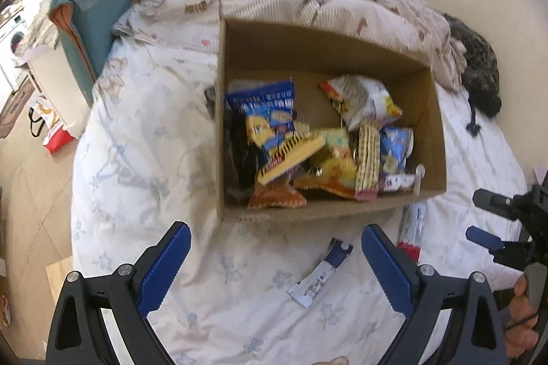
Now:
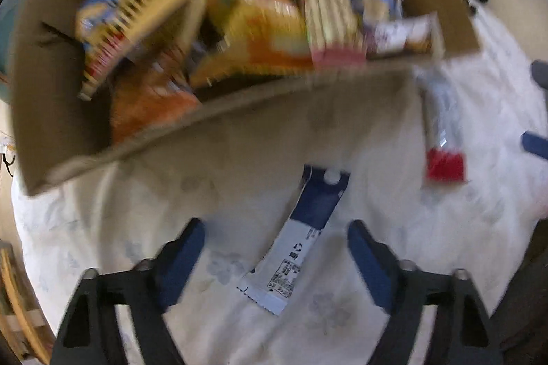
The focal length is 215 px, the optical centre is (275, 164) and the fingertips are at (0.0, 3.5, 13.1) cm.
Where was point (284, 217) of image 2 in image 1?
[318, 261]
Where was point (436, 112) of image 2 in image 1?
[409, 221]
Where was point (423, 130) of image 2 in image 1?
[398, 231]
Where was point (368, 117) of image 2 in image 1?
[369, 220]
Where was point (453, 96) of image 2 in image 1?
[424, 212]
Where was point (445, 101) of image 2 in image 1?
[417, 214]
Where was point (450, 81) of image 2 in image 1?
[427, 202]
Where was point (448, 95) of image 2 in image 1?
[420, 211]
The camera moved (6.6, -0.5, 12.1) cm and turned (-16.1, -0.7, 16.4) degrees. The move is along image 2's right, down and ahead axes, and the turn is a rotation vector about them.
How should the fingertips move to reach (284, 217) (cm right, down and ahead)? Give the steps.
Match in image 1: (318, 261)
Lens distortion: too large to triangulate
Depth by eye: about 12.3 cm
Right of the camera = (x - centre x) * depth / focal length = (284 - 275) * 12.3 / 215 = 0.5 cm
Down from the camera = (y - centre y) * depth / focal length = (217 - 164) * 12.3 / 215 = 3.0 cm
From the fingertips = (right, down, depth) - fingertips = (0.5, 3.0, 12.3) - (0.0, 3.5, 13.1) = (0.5, -0.5, -0.8) cm
Would the fingertips close on that exact spot? yes
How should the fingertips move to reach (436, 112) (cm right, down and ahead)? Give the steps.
Match in image 1: (409, 221)
Lens distortion: too large to triangulate
Depth by eye: about 14.1 cm
Right of the camera: about 13.7 cm
Down from the camera: about -4.4 cm
From the fingertips = (right, down, depth) - fingertips = (13.7, -4.4, 14.1) - (0.0, 3.5, 13.1) = (13.7, -7.9, 1.0) cm
Would the fingertips close on that exact spot? no
